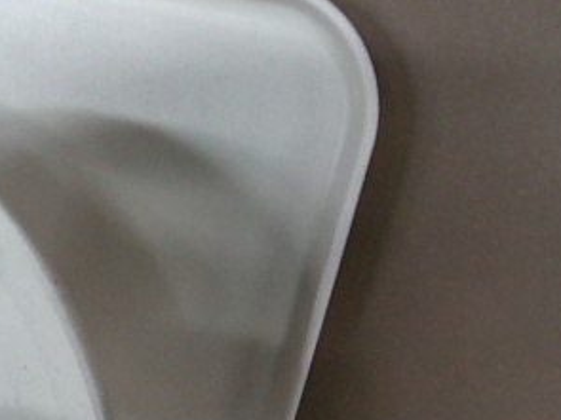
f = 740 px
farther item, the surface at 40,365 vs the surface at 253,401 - The surface at 253,401.
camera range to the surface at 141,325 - 8.5 in.
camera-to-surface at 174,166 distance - 8.2 in.
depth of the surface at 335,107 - 7.7 in.
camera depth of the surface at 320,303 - 7.9 in.
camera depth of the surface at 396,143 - 7.6 in.
